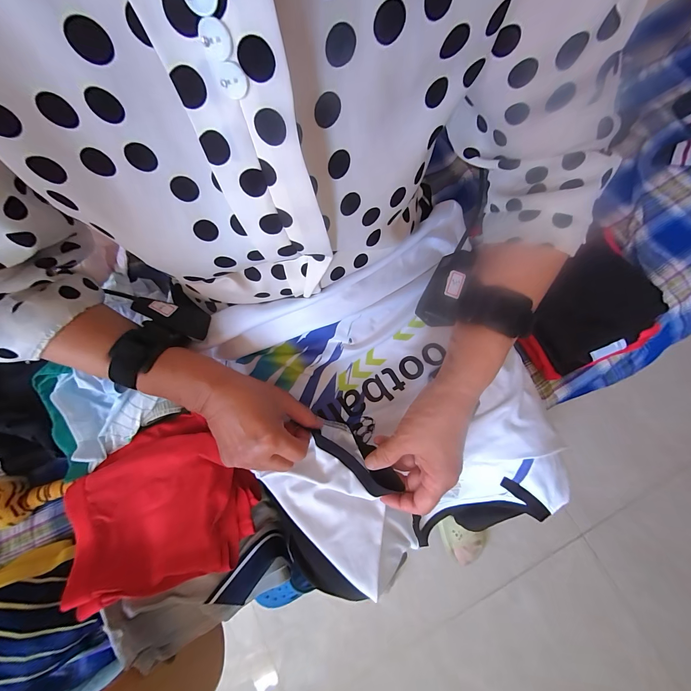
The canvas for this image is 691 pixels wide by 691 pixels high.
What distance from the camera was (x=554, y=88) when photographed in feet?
0.605

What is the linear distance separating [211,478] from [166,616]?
0.168 m

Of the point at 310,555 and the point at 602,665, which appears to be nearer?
the point at 310,555

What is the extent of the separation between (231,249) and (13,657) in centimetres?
51.7

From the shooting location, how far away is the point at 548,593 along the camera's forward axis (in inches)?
27.72

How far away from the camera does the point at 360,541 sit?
311 mm

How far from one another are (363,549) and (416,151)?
1.202 ft

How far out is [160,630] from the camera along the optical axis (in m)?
0.351

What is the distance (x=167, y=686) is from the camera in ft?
1.146

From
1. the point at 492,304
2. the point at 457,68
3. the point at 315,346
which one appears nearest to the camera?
the point at 457,68

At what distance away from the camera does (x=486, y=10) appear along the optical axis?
0.148 metres

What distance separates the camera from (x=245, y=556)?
14.11 inches

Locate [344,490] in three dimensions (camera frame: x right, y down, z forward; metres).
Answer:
(-0.001, 0.147, 0.296)

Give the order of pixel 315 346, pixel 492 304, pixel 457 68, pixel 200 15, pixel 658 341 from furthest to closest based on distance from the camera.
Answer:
pixel 658 341 → pixel 315 346 → pixel 492 304 → pixel 457 68 → pixel 200 15

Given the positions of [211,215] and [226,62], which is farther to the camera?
[211,215]

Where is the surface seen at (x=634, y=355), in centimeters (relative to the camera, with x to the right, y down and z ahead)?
(48.0, 1.6, 48.5)

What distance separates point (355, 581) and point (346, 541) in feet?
0.118

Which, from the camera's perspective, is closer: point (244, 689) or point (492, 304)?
point (492, 304)

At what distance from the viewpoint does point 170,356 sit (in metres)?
0.276

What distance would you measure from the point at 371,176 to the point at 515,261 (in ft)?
0.479

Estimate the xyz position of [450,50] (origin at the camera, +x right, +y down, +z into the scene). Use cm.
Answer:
(5.7, -16.0, 15.8)

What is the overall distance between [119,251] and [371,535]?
57.3cm

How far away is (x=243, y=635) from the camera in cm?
69.9
